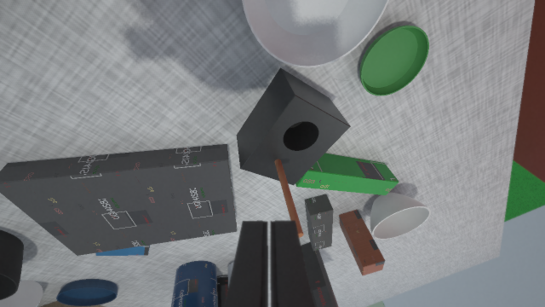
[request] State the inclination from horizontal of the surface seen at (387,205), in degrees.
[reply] 63 degrees
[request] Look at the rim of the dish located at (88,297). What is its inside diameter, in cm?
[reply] 8 centimetres
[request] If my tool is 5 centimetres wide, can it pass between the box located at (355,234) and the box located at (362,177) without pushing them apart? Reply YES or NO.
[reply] YES
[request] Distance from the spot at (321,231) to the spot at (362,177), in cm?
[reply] 13 centimetres
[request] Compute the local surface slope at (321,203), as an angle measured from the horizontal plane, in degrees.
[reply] 90 degrees
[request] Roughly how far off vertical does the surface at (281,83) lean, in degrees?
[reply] 0 degrees
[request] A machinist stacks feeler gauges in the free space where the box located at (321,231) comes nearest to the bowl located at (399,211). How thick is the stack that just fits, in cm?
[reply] 6 centimetres
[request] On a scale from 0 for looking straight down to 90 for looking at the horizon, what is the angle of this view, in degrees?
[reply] 44 degrees
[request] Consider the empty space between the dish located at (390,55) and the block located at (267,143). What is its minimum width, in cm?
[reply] 3 centimetres
